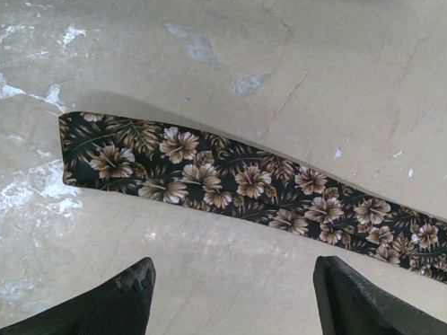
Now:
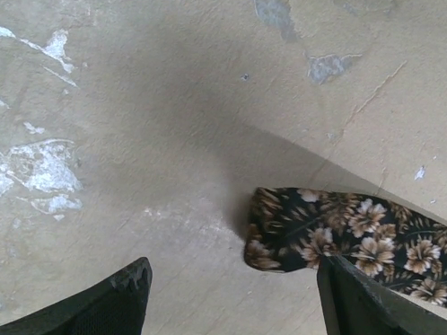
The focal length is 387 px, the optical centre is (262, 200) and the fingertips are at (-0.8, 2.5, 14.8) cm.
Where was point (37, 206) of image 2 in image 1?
[51, 208]
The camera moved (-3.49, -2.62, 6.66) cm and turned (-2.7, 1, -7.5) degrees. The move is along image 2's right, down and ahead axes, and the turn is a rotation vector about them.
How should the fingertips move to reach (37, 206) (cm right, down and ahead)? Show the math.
In image 1: (51, 208)
Lens distortion: small
With the camera's turn undone = (51, 208) rotated by (2.7, -1, 7.5) degrees = (44, 161)
Shift in y = 161 - 206 = -45 px
Pixels from centre = 161 - 200 = -39 px
Depth = (focal length × move down - pixels from centre × move ahead) / shift = (387 × (-2.62) - (-39) × 6.66) / (-45) = (-1013.94 - (-259.74)) / (-45) = -754.2 / (-45) = 16.8 cm
Right of the camera = (x - centre x) × depth / focal length = (37 - 262) × 16.8 / 387 = -9.8 cm
Down from the camera = (y - centre y) × depth / focal length = (206 - 200) × 16.8 / 387 = 0.3 cm
From the fingertips = (right, down, depth) - fingertips = (-9.8, 0.3, 16.8) - (-0.8, 2.5, 14.8) = (-9.0, -2.2, 2.0) cm
Would the fingertips close on that exact spot? no
